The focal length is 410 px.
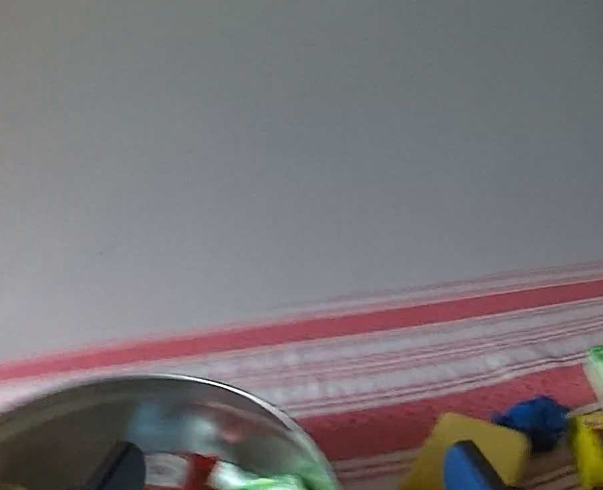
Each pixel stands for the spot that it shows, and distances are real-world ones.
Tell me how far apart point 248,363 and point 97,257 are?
0.223 metres

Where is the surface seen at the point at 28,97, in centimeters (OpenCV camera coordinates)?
(-30.6, -19.0, 37.7)

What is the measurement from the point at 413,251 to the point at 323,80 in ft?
0.726

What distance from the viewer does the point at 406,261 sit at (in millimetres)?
476

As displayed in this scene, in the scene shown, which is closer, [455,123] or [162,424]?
[162,424]

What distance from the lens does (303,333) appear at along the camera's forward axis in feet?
1.303

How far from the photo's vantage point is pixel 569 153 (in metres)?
0.471

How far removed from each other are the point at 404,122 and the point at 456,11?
16.9cm

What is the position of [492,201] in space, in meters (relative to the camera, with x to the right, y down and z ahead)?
(0.236, -0.063, 0.473)

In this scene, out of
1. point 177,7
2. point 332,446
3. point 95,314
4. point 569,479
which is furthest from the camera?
point 95,314

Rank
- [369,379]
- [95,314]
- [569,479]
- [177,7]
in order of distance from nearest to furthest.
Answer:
[569,479] < [369,379] < [177,7] < [95,314]

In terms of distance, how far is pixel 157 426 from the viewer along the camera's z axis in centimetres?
21.3

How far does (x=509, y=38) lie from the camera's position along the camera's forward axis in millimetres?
429

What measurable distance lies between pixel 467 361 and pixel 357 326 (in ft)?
0.403

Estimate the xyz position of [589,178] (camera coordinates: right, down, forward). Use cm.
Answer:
(41.1, -12.1, 48.2)

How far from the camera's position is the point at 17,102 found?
37.6cm

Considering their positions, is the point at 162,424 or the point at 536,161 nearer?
the point at 162,424

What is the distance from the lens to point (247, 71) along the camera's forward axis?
40.8 centimetres

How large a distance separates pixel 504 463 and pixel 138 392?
20.5cm

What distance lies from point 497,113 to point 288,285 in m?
0.334

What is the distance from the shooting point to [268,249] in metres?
0.453

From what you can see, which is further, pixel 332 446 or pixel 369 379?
pixel 369 379

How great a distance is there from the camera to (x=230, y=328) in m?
0.433
